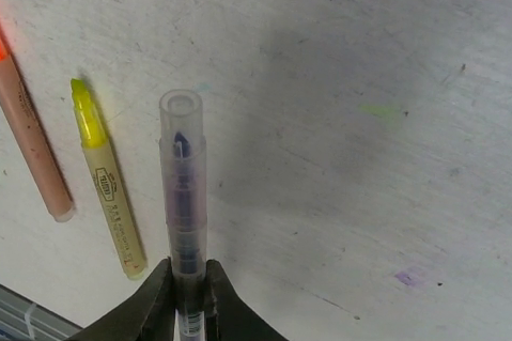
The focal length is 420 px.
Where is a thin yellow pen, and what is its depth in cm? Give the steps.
Pixel: (95, 142)
Endpoints: (94, 182), (118, 173)
Apparent span = √((118 - 94)² + (182 - 173)²) = 26 px
Physical span ≈ 1.1 cm
Depth = focal length × physical span / apparent span = 420 × 1.1 / 26 = 17.8 cm
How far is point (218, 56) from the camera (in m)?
0.128
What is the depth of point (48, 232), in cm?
23.8
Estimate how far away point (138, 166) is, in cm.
17.3
